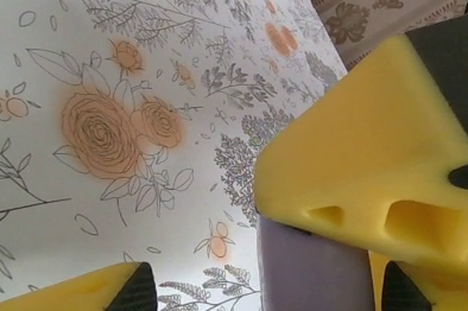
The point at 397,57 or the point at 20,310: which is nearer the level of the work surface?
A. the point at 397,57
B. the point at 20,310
B
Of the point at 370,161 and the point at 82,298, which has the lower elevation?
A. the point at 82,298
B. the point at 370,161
A
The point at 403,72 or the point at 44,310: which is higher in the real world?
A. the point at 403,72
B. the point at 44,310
A
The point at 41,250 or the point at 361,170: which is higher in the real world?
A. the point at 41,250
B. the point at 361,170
B
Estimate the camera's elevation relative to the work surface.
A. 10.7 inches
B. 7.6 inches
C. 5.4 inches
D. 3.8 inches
C
